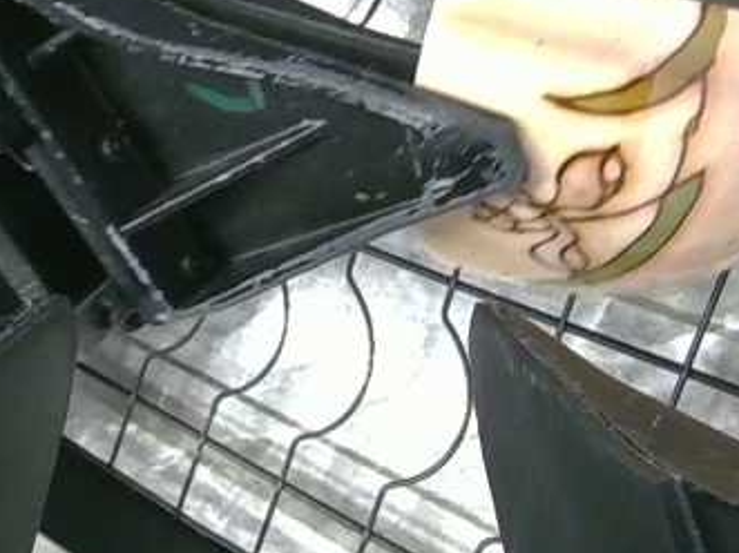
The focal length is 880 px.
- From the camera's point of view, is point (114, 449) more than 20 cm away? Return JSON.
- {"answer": true}
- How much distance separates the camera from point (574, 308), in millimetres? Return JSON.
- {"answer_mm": 286}
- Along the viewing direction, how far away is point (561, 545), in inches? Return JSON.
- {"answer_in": 4.0}
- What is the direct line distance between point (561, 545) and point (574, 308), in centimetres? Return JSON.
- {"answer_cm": 19.0}
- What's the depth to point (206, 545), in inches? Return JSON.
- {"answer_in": 14.1}
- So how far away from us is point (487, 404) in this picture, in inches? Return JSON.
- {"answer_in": 5.5}
